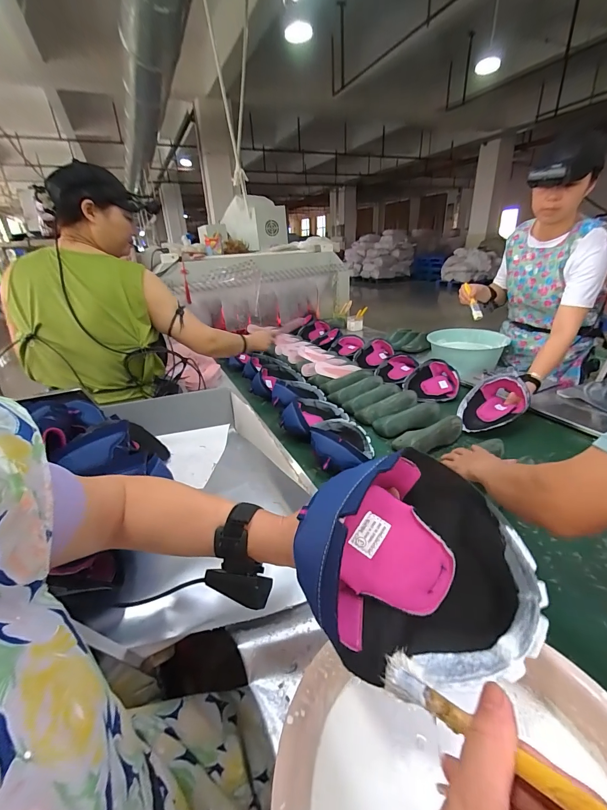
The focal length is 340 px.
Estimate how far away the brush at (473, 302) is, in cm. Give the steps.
Edge pixels: (466, 282), (479, 320)
True span across the line of sight ~ 15.5 cm
Span in pixels = sqrt((479 - 466)**2 + (320 - 282)**2) = 40 px
Depth = focal length * true span / span in pixels = 340 * 15.5 / 40 = 131.8 cm
